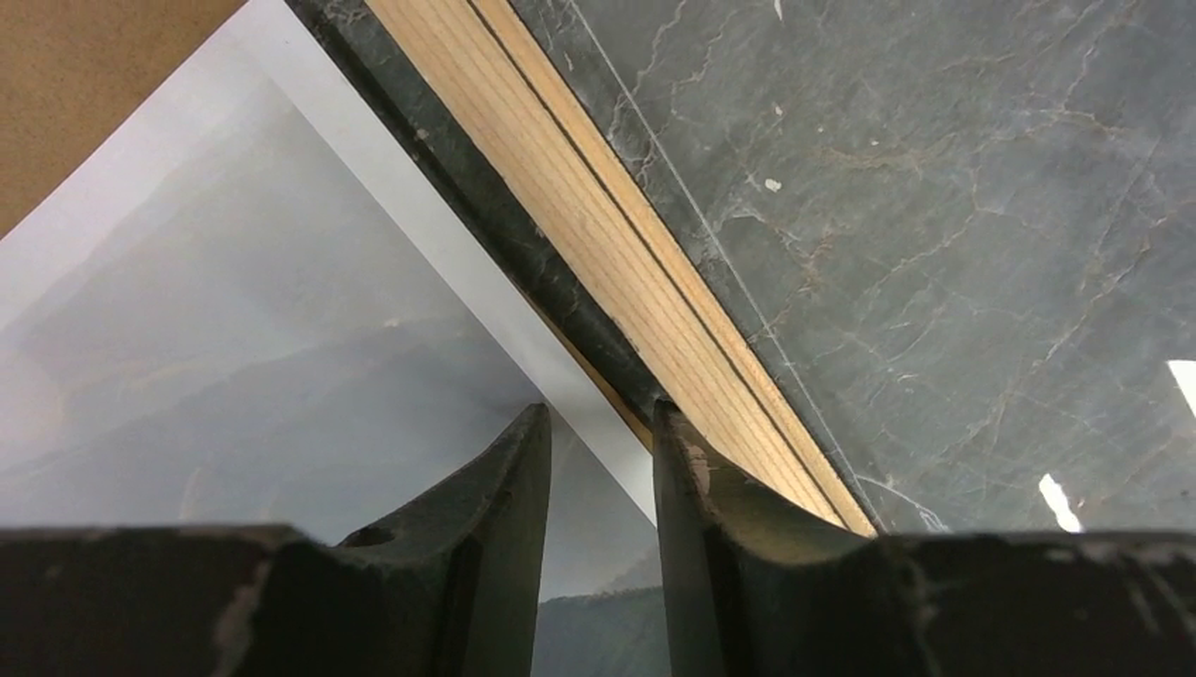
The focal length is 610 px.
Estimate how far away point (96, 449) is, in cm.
15.5
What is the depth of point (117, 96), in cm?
12.4
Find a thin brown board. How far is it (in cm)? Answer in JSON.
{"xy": [467, 41], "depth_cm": 12.3}
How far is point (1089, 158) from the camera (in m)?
0.14
